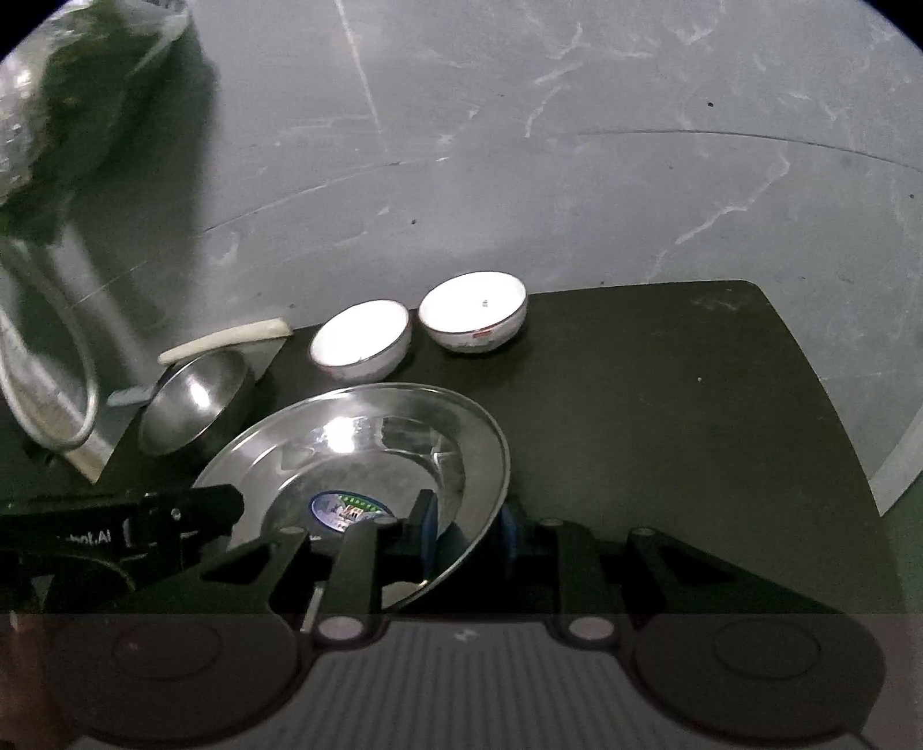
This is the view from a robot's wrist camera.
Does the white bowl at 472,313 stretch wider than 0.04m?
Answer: Yes.
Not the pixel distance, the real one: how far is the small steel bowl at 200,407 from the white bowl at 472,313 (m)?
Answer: About 0.247m, straight-line.
